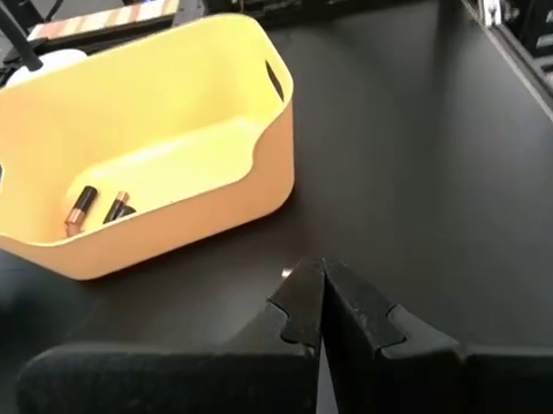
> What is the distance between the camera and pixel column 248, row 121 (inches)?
about 18.1 in
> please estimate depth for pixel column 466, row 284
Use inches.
about 11.8 in
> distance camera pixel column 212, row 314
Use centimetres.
about 32.8 cm
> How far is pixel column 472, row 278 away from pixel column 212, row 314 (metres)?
about 0.223 m
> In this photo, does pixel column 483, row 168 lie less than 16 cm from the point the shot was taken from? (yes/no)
no
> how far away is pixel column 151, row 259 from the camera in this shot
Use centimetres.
about 37.6 cm
